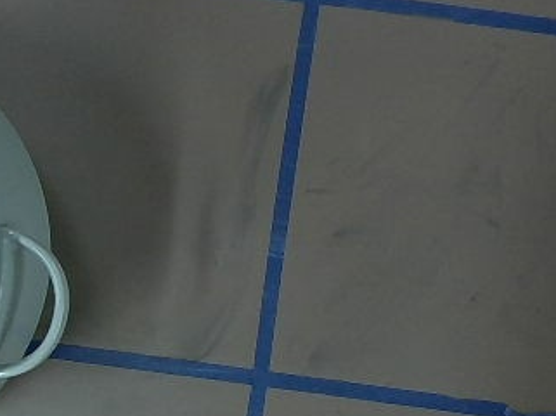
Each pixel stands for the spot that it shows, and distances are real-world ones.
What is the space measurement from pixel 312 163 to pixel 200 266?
0.09 m

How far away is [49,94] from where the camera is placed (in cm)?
49.6

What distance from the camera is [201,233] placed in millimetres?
494

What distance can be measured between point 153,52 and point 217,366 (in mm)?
197

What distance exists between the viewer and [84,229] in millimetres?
491

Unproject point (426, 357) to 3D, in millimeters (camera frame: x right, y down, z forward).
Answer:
(92, 93, 494)

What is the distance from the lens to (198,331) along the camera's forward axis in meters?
0.49

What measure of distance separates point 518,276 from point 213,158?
20.2cm

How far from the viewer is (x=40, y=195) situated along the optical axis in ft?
1.48

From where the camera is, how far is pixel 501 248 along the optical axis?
501 millimetres

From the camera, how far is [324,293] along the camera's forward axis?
49.5 centimetres

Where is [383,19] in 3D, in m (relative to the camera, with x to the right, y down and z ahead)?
(0.064, -0.114, 0.507)

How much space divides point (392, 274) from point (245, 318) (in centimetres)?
9.5

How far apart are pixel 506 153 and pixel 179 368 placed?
24.1 centimetres

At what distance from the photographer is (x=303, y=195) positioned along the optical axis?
0.50 metres

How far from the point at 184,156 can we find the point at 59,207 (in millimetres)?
83

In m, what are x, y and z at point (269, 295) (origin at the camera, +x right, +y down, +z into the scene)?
(-0.005, 0.054, 0.493)

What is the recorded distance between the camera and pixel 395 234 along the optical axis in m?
0.50
